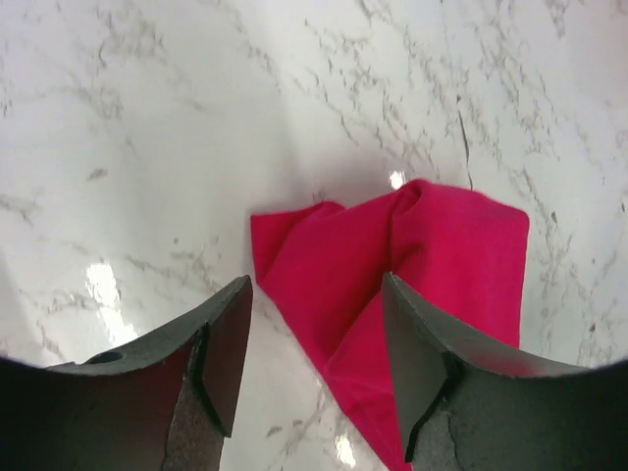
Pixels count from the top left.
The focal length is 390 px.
**Question:** Tell me the gap between the fingertips and the red cloth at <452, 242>. (in centimeters) Return JSON.
**Answer:** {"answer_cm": 11.3}

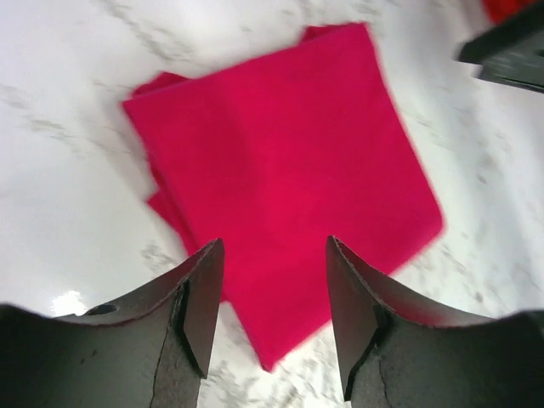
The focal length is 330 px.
**Question:** Tell me the gap between the fingertips and the red cloth at <280, 152>. (in centimeters) Return JSON.
**Answer:** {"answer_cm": 13.7}

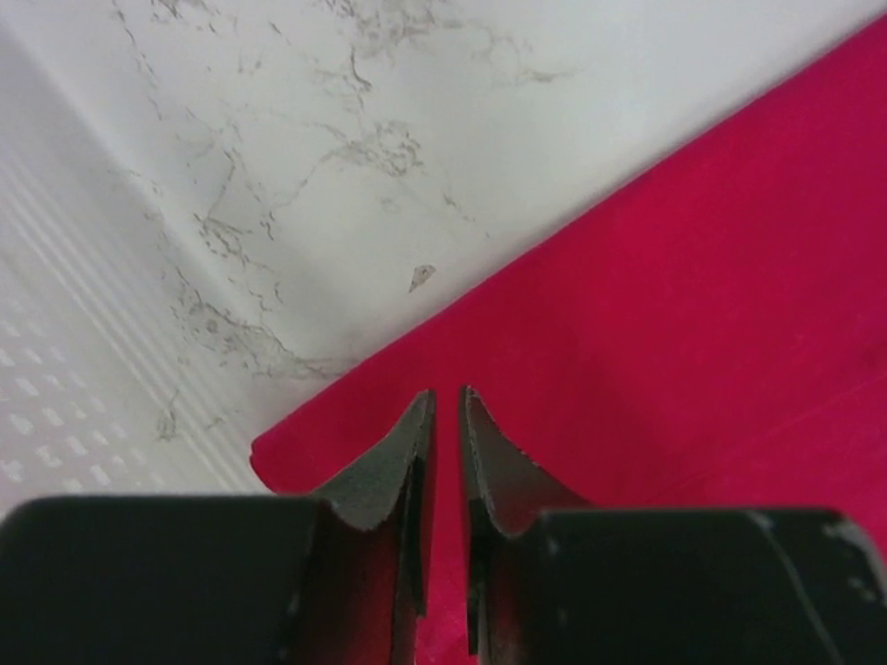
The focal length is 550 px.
**Question:** Tell me the gap between the fingertips and the red cloth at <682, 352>. (in centimeters) Return JSON.
**Answer:** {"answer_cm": 8.9}

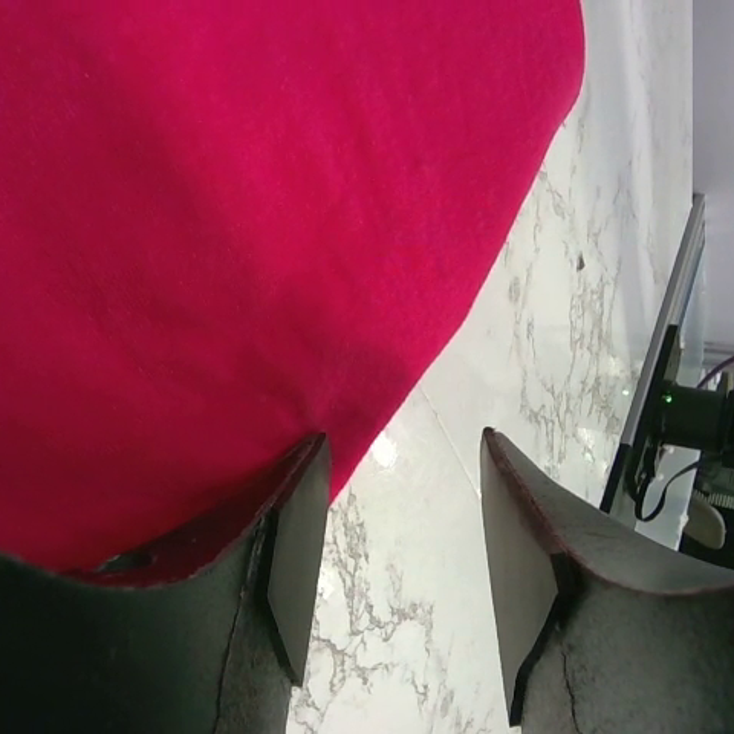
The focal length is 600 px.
**Question:** Tell me the gap between the fingertips and the red cloth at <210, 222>. (in centimeters) Return JSON.
**Answer:** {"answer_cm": 7.1}

